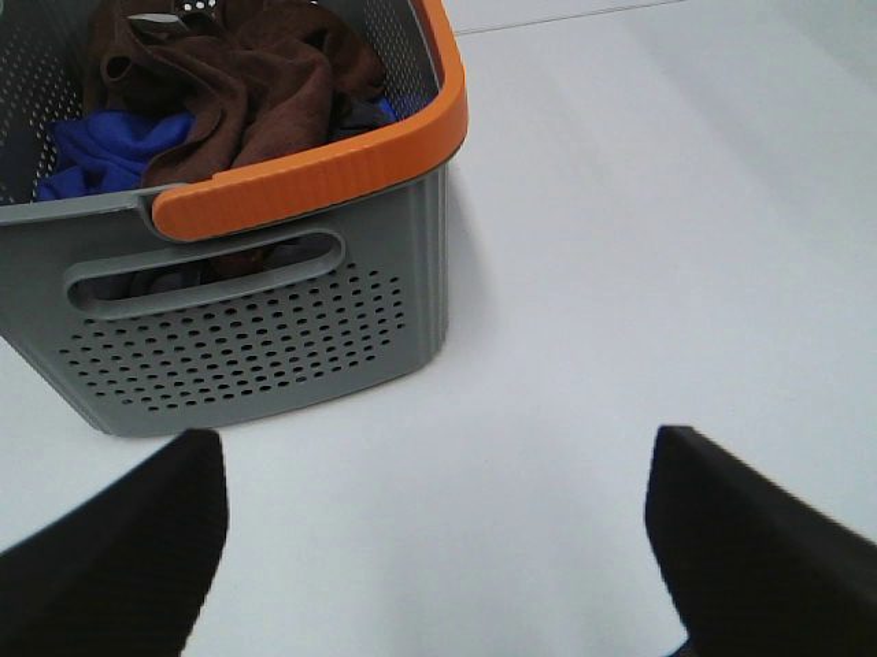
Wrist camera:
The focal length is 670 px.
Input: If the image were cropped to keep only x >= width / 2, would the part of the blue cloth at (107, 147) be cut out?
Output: yes
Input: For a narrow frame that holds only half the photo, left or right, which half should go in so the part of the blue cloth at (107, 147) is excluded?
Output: right
